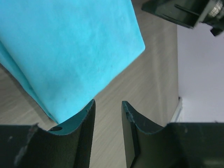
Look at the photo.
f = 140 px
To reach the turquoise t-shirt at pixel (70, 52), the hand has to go left.
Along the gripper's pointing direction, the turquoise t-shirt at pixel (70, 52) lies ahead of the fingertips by 6.8 centimeters.
